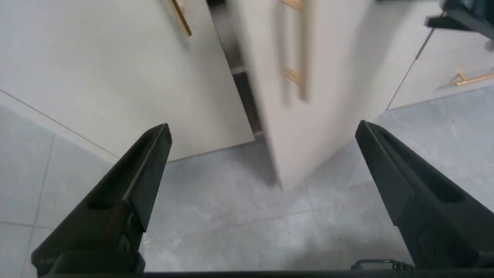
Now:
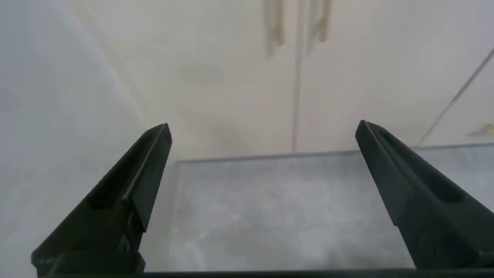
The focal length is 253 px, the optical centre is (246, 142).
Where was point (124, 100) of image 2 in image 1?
[37, 127]
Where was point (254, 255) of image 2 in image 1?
[232, 254]
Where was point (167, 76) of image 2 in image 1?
[74, 92]
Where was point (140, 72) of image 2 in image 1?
[38, 94]
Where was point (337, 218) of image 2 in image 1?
[312, 200]
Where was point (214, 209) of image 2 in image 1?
[185, 212]
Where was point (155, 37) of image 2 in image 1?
[32, 53]
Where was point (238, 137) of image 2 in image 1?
[188, 138]
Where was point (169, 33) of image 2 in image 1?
[46, 46]
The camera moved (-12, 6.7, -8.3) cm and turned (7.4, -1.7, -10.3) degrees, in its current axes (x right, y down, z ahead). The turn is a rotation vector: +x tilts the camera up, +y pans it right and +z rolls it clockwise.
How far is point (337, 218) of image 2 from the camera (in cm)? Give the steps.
In image 1: (312, 200)
Lens distortion: small
Corrected for the turn = (312, 200) rotated by (-7.4, 1.7, 10.3) degrees = (308, 248)
Disparity in y = 248 - 218 = 30 px
Pixels from centre = 248 - 142 = 106 px
Depth = (focal length * move down - pixels from centre * move ahead) / disparity = (253 * 6.7 - 106 * (-8.3)) / 30 = (1695.1 - (-879.8)) / 30 = 2574.9 / 30 = 85.8 cm
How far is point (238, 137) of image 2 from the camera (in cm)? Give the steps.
In image 1: (188, 138)
Lens distortion: small
Corrected for the turn = (188, 138) rotated by (-7.4, 1.7, 10.3) degrees = (194, 161)
Disparity in x = 194 - 238 = -44 px
Pixels from centre = 194 - 246 = -52 px
Depth = (focal length * move right - pixels from centre * move ahead) / disparity = (253 * (-12) - (-52) * (-8.3)) / (-44) = (-3036 - 431.6) / (-44) = -3467.6 / (-44) = 78.8 cm
